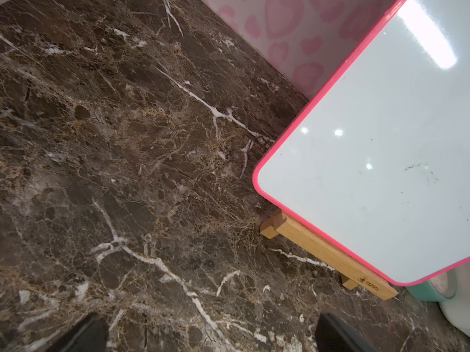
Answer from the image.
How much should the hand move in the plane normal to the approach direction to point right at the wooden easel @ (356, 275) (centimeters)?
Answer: Shift 17.8 cm to the right and 11.4 cm down.
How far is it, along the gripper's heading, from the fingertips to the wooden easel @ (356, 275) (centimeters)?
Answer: Approximately 14.0 cm.
